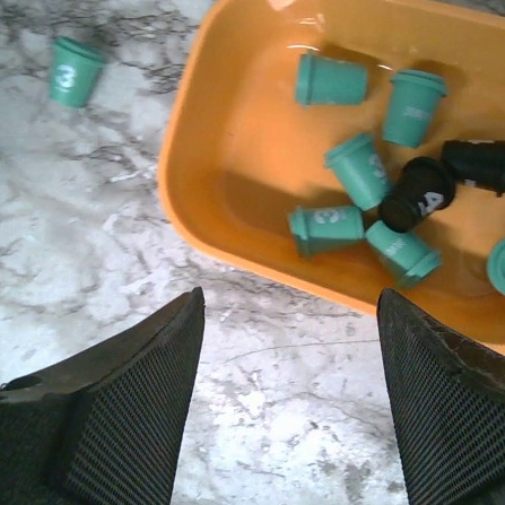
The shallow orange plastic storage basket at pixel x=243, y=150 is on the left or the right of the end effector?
left

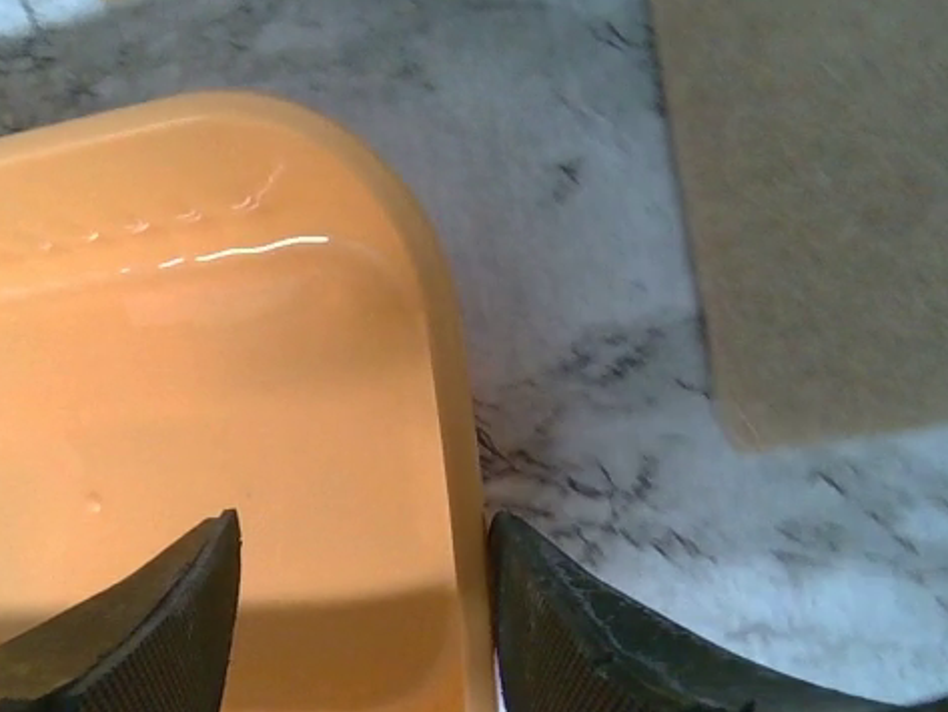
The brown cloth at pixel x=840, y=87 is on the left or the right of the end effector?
right

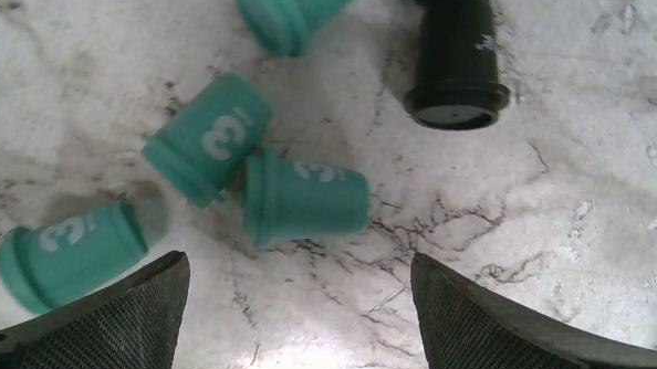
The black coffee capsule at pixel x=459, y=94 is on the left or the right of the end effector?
right

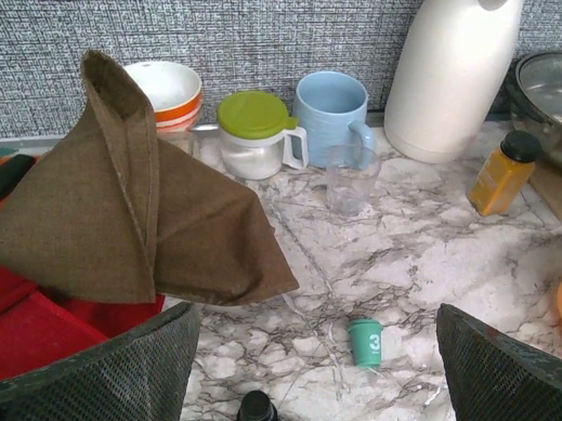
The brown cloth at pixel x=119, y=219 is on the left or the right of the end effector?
left

